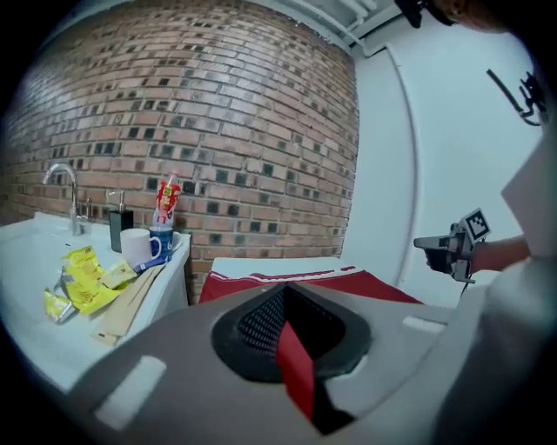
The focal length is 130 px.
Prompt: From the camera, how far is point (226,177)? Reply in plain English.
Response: The camera sees point (226,177) at a depth of 46.2 centimetres.

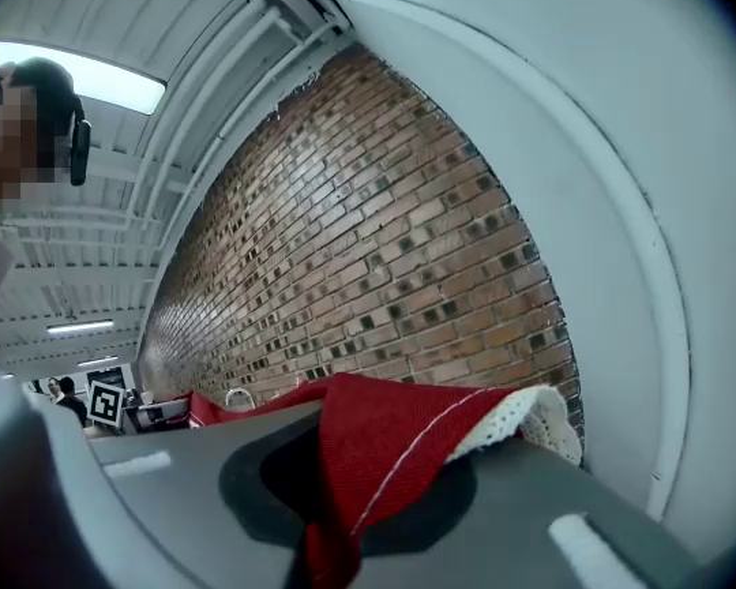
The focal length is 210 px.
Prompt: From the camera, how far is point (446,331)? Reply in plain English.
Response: The camera sees point (446,331) at a depth of 60.1 centimetres.

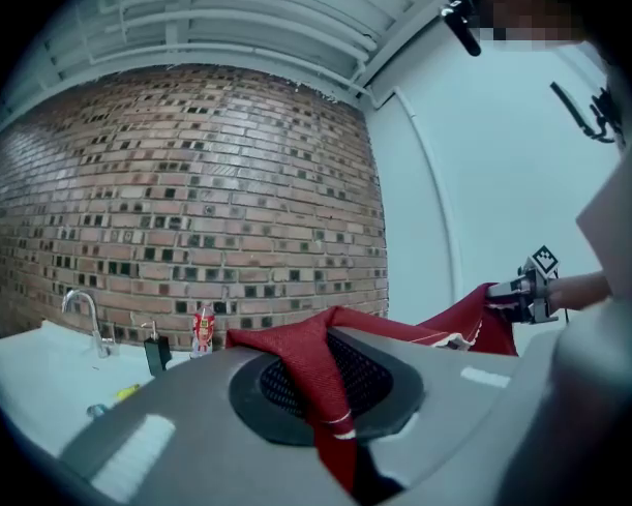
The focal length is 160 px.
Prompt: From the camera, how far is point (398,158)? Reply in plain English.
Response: The camera sees point (398,158) at a depth of 80.9 centimetres.

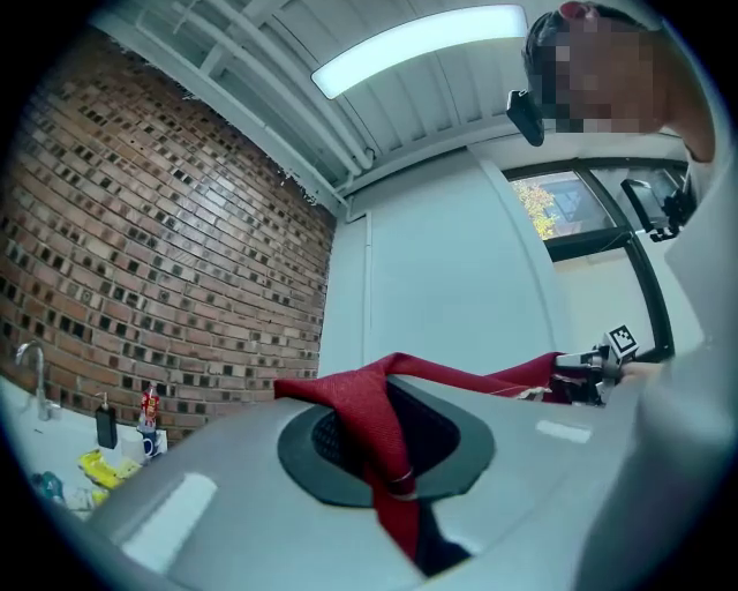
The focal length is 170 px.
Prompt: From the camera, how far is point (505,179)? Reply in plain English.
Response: The camera sees point (505,179) at a depth of 84.1 centimetres.

